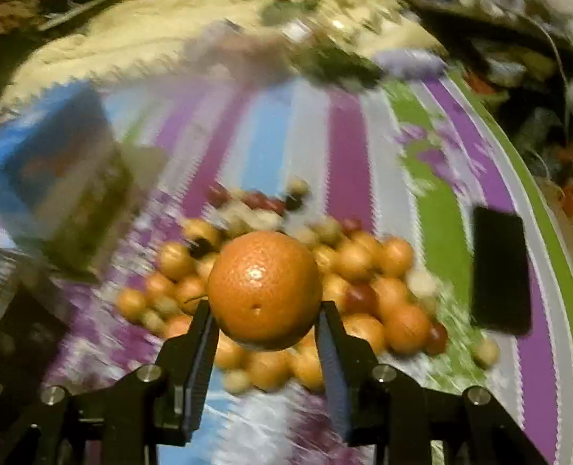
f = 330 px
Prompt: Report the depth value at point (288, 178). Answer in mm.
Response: 430 millimetres

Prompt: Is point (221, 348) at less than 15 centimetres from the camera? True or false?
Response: False

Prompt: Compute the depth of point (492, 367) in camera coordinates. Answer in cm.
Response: 24.0 centimetres

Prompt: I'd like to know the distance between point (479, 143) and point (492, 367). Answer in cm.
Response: 34.5 centimetres

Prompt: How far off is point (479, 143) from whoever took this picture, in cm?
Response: 43.6 centimetres

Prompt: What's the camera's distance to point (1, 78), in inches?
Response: 35.2 inches

